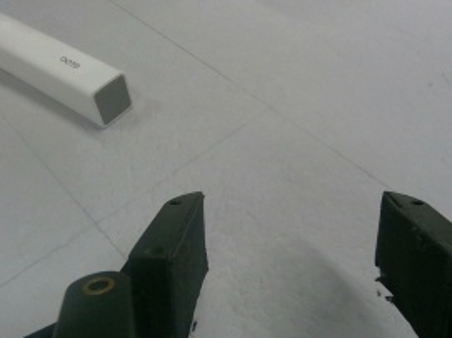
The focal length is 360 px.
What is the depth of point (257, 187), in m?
0.145
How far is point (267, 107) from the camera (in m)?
0.172
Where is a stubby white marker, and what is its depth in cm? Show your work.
Pixel: (62, 70)
Edges: (30, 83), (55, 40)
Size in pixels = sqrt((55 - 30)^2 + (83 - 40)^2) = 50 px
Real size: about 2.2 cm
Depth = focal length * real size / size in pixels = 360 * 2.2 / 50 = 15.8 cm
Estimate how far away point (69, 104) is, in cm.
15.6
